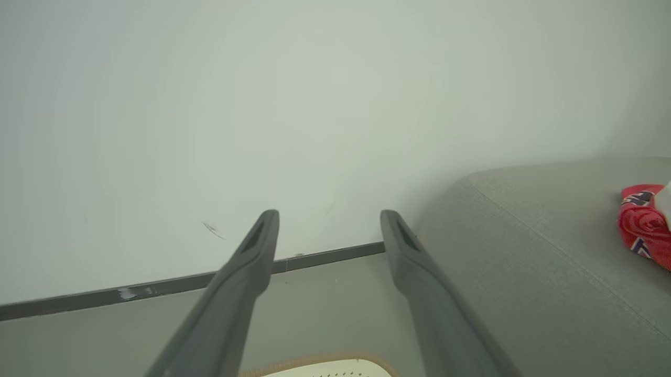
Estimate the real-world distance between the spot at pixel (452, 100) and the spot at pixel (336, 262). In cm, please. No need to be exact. 49
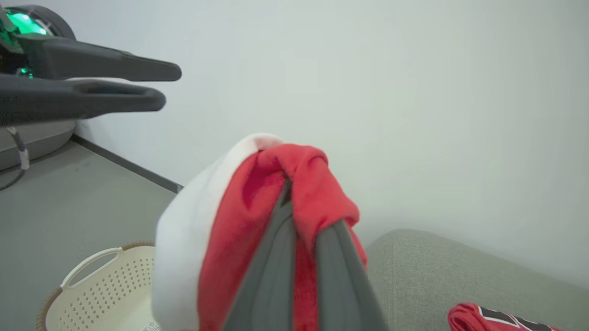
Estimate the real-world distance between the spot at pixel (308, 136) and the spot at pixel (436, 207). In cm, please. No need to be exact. 34
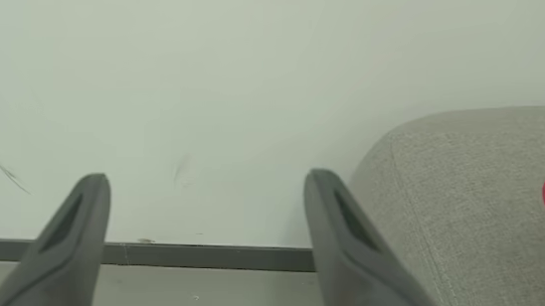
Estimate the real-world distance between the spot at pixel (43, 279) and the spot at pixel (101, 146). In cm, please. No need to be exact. 59
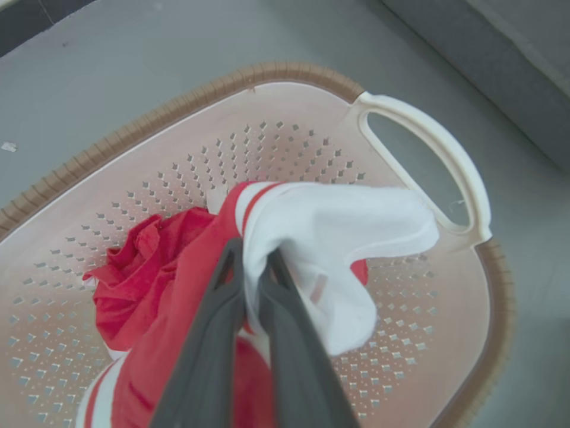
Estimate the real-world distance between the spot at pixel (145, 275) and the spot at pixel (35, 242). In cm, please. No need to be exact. 8
